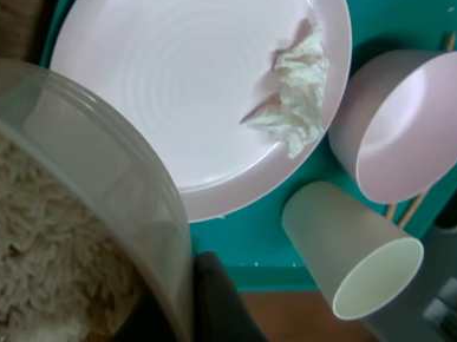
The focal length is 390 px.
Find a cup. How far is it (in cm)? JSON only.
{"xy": [361, 255], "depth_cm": 24.6}
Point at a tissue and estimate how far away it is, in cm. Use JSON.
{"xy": [288, 118], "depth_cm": 24.2}
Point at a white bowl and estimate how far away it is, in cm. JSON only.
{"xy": [411, 112], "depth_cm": 31.9}
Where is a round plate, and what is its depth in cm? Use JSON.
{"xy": [198, 0], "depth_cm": 20.8}
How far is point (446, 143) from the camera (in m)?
0.302
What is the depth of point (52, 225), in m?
0.086
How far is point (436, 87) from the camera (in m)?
0.298
